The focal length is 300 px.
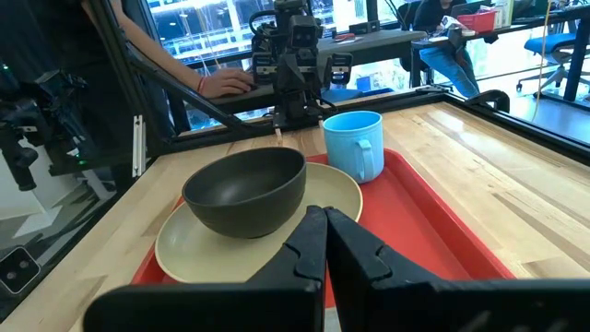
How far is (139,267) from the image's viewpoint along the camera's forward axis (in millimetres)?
332

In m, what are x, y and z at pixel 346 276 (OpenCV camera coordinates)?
(0.011, 0.028, 0.075)

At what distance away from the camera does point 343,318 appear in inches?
3.14

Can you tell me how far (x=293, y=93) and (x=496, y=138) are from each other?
16.74 inches

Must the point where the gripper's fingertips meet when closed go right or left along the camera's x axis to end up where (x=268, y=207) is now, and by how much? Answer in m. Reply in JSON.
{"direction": "left", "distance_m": 0.043}

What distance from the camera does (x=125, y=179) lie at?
2.176 feet

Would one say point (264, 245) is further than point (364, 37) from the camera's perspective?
No

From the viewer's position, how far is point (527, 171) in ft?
1.312

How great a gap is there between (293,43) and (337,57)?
87 millimetres

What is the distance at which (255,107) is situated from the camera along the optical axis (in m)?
0.963

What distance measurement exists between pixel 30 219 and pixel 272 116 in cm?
292.5

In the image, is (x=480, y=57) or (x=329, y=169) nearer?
(x=329, y=169)

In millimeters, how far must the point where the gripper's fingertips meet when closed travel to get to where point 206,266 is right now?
266

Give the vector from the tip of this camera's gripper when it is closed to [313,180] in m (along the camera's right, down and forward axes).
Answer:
(0.009, 0.002, 0.328)

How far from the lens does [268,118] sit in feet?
2.623

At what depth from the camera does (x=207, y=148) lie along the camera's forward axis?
2.424 ft

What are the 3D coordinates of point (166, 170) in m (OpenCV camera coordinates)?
(-0.294, 0.008, 0.653)

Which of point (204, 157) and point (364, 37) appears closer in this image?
point (204, 157)

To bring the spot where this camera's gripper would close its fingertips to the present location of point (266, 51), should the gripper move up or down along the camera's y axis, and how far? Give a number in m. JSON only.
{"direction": "up", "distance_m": 0.230}

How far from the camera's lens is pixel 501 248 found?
0.947 feet

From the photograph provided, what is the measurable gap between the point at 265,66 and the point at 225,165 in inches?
8.98

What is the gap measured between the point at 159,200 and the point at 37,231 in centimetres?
263.9

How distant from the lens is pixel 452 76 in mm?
2552

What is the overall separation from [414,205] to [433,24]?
2.811 meters

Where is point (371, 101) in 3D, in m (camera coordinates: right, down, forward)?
(0.186, -0.170, 0.792)

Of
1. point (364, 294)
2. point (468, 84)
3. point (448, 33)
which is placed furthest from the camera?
point (468, 84)

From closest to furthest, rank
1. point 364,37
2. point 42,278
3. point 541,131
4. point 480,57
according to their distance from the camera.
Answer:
1. point 42,278
2. point 541,131
3. point 364,37
4. point 480,57
